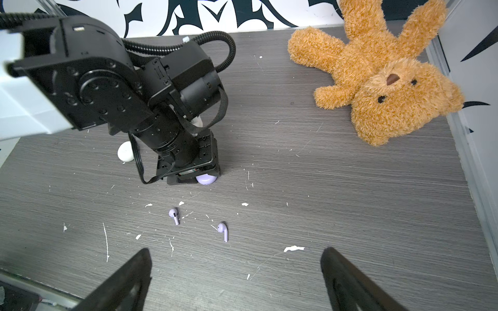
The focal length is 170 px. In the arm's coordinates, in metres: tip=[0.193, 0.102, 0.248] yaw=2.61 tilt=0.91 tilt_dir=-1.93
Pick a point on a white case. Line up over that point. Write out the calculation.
White case: pixel (125, 153)
Where the gripper would land: (264, 245)
Error right in the picture ≈ -0.320 m
Error up in the picture ≈ 0.190 m
Picture right, in the arm's axes = (cos(yaw), sin(yaw)) = (cos(2.61), sin(2.61)) = (-0.862, 0.507)
Picture up, in the arm's axes = (-sin(yaw), cos(yaw)) = (-0.507, -0.862)
Move = error right × picture right + error up × picture up = -0.320 × (-0.862, 0.507) + 0.190 × (-0.507, -0.862) = (0.180, -0.326) m
New position = tip + move = (0.193, 0.102) + (0.180, -0.326) = (0.373, -0.224) m
Length of the move = √(0.180² + (-0.326)²) = 0.372 m
Lined up before the move (within 0.02 m)? 0.372 ≥ 0.02, so no
